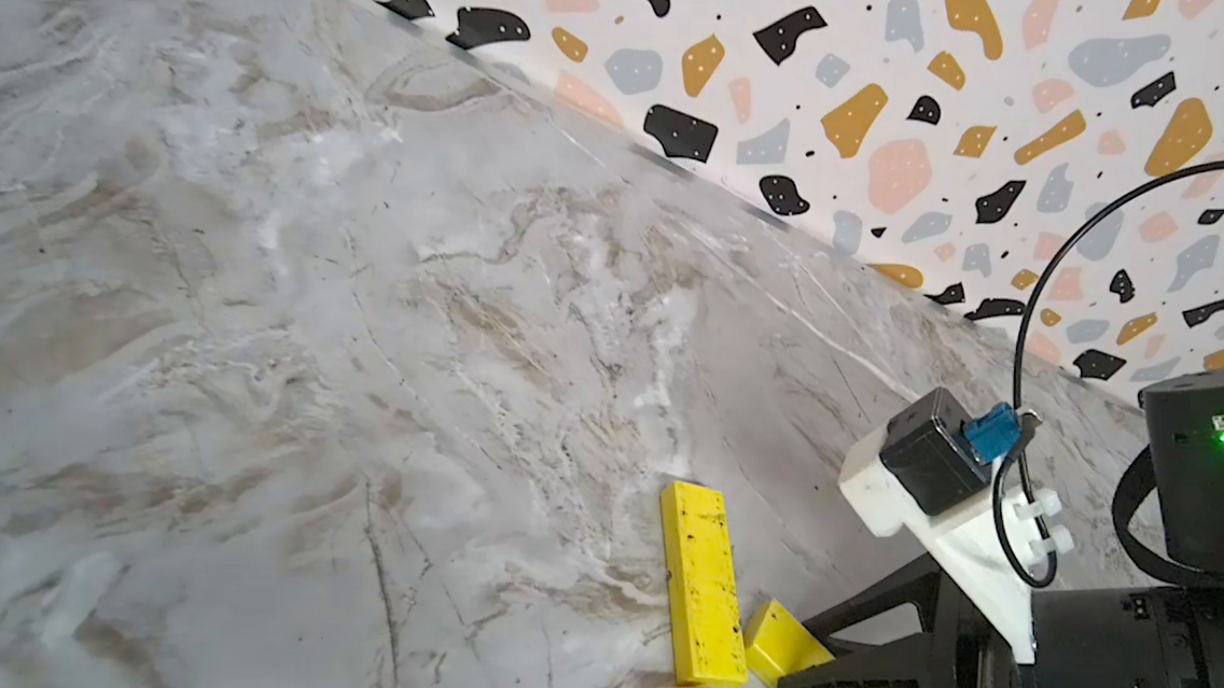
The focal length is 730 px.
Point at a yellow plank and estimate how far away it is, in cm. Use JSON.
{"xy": [694, 508], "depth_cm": 34.9}
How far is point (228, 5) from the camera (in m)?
0.379
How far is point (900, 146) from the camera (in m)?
0.550
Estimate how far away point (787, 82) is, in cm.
51.2
